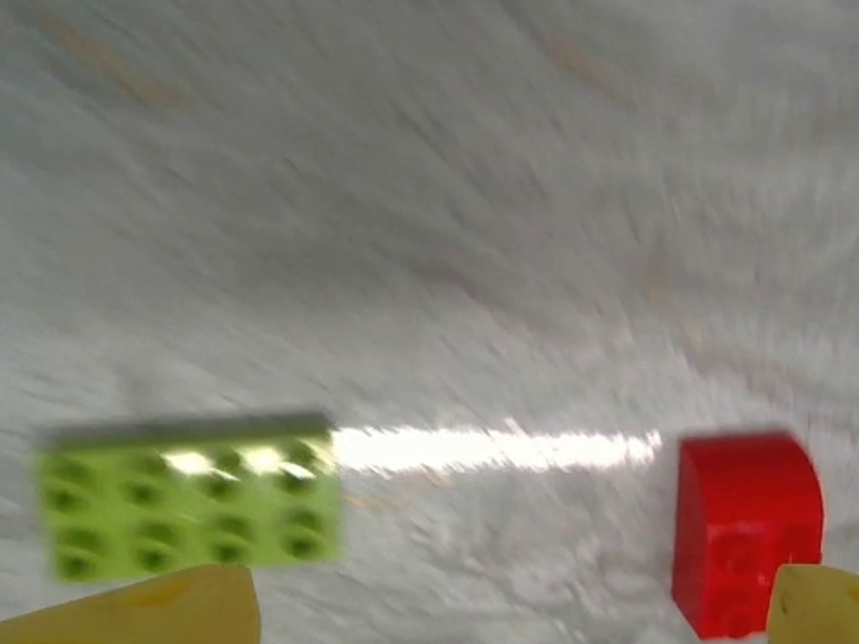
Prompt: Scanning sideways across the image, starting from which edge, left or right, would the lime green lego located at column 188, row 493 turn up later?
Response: Right

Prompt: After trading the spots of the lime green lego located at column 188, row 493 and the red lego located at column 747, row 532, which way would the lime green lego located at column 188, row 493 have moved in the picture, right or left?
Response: Right

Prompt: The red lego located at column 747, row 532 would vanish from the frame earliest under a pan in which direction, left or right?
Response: Left

